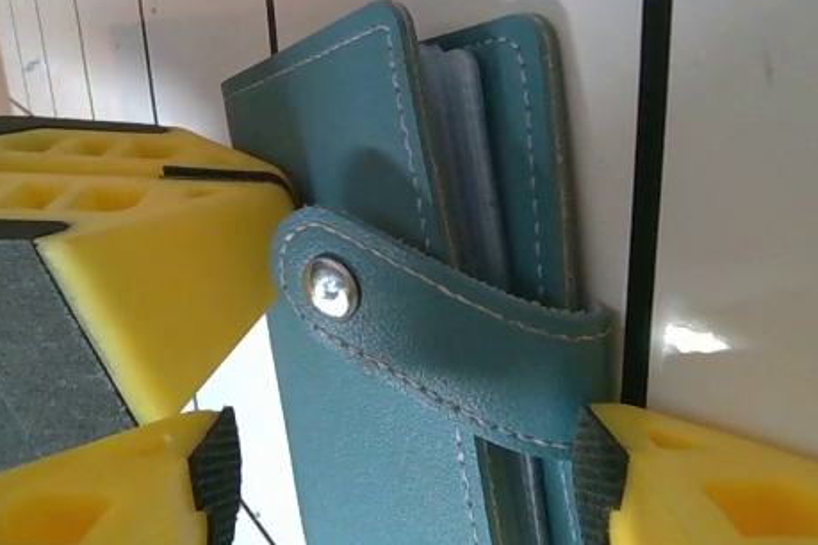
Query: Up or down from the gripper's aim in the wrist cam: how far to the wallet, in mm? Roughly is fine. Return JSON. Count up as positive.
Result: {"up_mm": 11}
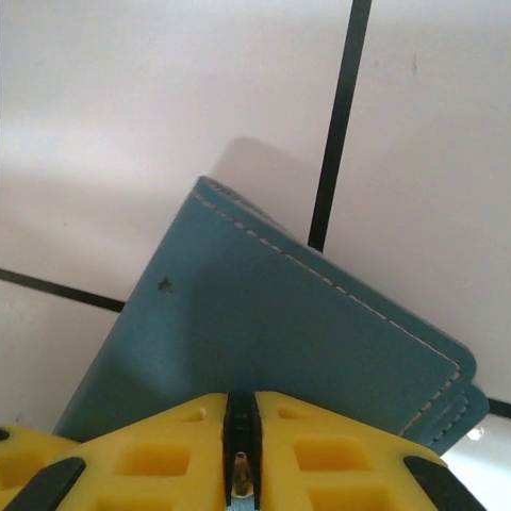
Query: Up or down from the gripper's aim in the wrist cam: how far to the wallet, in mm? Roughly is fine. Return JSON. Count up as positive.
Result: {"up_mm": 23}
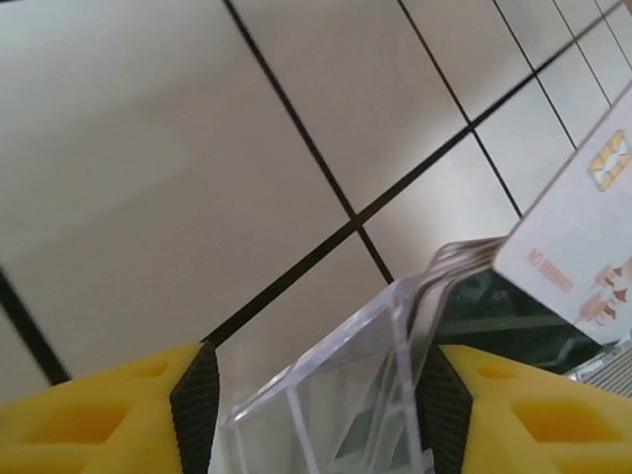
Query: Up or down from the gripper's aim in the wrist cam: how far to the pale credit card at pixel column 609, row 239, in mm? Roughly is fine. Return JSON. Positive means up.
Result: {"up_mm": 16}
